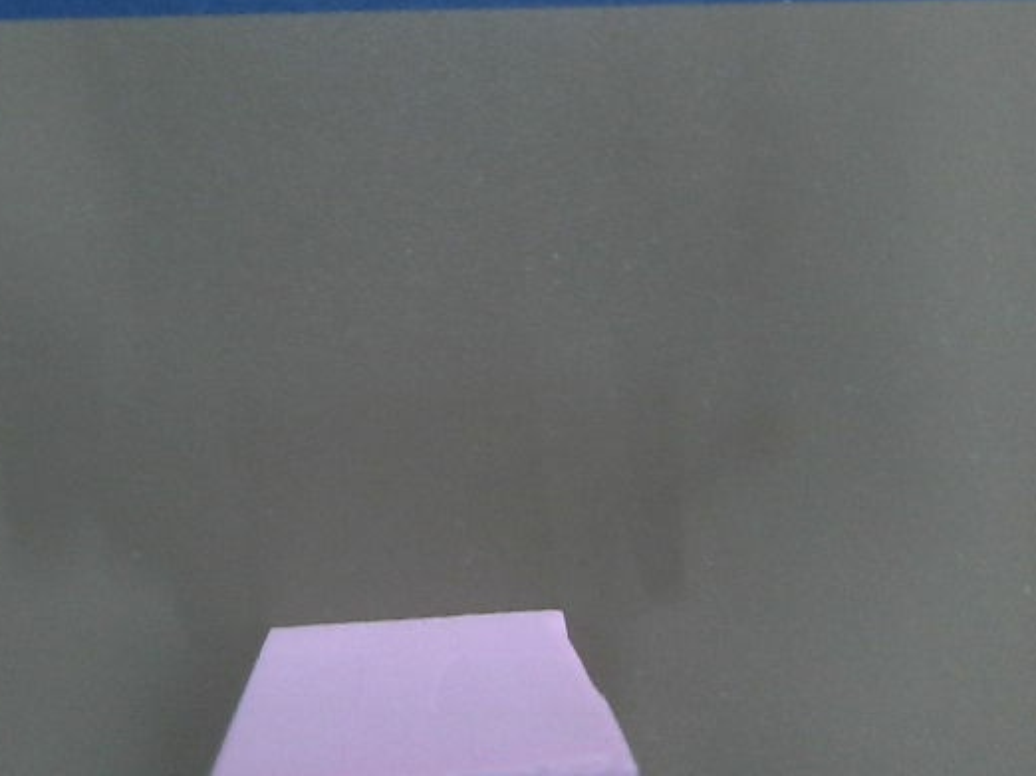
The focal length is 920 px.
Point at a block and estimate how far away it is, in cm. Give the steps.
Location: (479, 695)
Endpoints: (245, 693), (598, 693)
Apparent size = 598 - 245 = 353 px
Actual size ~ 6.2 cm
Depth = focal length * actual size / apparent size = 920 * 6.2 / 353 = 16.2 cm
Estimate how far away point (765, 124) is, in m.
0.191
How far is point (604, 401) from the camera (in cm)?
19.3
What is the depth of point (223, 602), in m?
0.194
